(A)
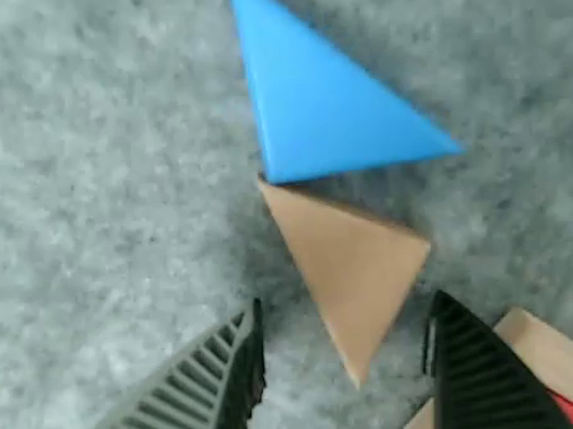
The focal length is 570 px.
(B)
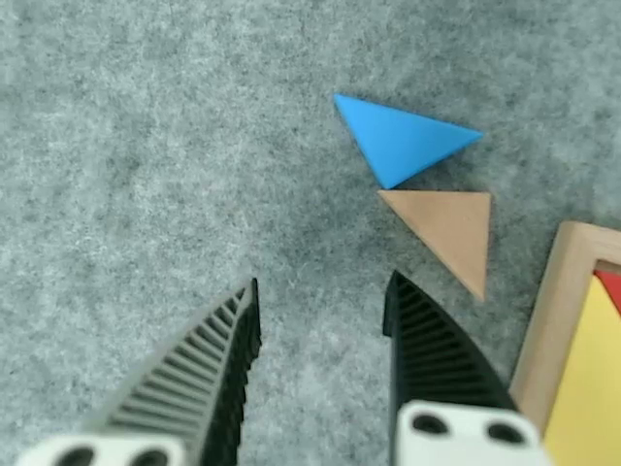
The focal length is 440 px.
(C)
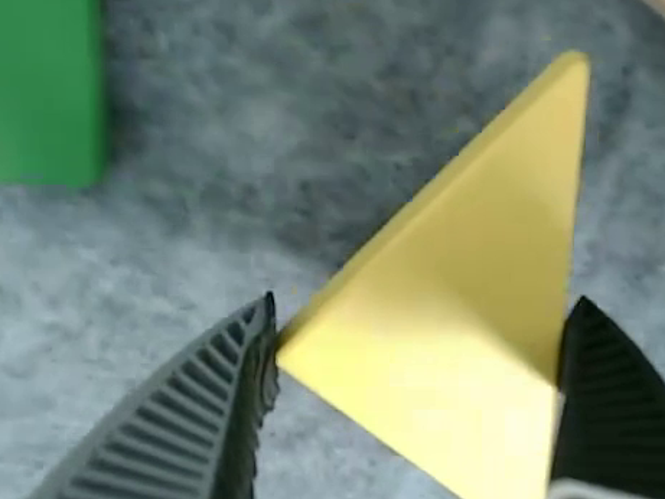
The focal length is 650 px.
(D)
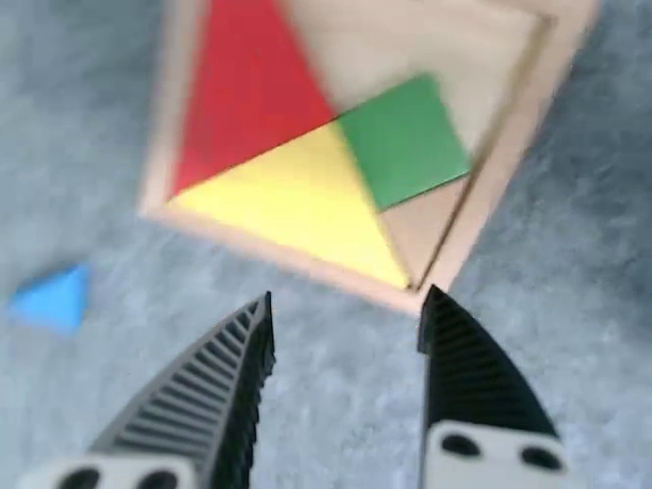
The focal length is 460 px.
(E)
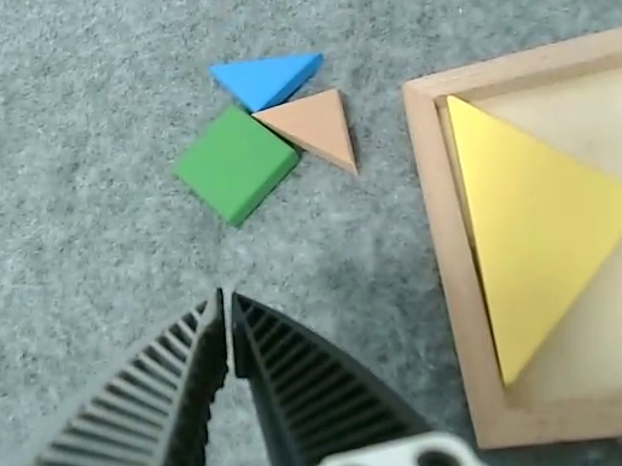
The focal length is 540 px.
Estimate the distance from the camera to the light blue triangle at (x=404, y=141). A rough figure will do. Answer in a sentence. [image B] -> The estimated depth of the light blue triangle at (x=404, y=141) from the camera is 5 inches.
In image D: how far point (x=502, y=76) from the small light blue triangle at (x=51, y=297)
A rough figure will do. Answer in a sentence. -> The Euclidean distance from point (x=502, y=76) to the small light blue triangle at (x=51, y=297) measures 8 inches.
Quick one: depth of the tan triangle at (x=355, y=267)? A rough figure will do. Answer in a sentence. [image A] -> The estimated depth of the tan triangle at (x=355, y=267) from the camera is 4 inches.
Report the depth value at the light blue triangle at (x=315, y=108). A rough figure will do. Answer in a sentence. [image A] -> The light blue triangle at (x=315, y=108) lies at roughly 4 inches from the camera.
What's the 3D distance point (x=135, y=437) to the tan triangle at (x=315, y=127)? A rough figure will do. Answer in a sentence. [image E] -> Between point (x=135, y=437) and the tan triangle at (x=315, y=127), the distance is 5 inches.
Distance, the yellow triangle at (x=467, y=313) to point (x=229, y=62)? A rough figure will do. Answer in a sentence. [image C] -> The distance separating the yellow triangle at (x=467, y=313) and point (x=229, y=62) is roughly 2 inches.
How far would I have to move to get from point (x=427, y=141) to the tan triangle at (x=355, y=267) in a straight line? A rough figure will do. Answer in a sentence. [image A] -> Measured point to point, point (x=427, y=141) and the tan triangle at (x=355, y=267) are 1 inch apart.
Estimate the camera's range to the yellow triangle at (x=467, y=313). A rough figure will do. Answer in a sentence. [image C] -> Measured from the camera, the yellow triangle at (x=467, y=313) is 4 inches away.
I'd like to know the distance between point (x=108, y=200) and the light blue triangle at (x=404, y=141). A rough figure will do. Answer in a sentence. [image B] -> Measured in 3D, the distance from point (x=108, y=200) to the light blue triangle at (x=404, y=141) is 4 inches.
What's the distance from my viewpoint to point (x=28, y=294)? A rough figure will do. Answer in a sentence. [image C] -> Point (x=28, y=294) is at a depth of 5 inches.
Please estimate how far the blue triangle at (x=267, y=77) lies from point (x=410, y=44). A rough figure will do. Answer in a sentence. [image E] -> In the real scene, the blue triangle at (x=267, y=77) and point (x=410, y=44) are separated by 2 inches, point to point.
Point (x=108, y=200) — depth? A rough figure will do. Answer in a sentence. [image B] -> The z-distance from the camera to point (x=108, y=200) is 6 inches.
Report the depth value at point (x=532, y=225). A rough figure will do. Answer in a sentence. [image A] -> The scene depth at point (x=532, y=225) is 4 inches.
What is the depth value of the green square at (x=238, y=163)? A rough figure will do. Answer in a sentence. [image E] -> Looking through the camera, the green square at (x=238, y=163) is about 8 inches away.
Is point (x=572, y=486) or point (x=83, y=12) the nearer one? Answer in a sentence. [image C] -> Comparing point (x=572, y=486) with point (x=83, y=12), the nearer to the camera is point (x=572, y=486).
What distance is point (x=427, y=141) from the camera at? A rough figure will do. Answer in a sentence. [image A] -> The range from the camera to point (x=427, y=141) is 4 inches.
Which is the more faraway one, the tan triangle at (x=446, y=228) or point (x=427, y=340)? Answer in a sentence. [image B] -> Of the two, the tan triangle at (x=446, y=228) and point (x=427, y=340), the farther is the tan triangle at (x=446, y=228).
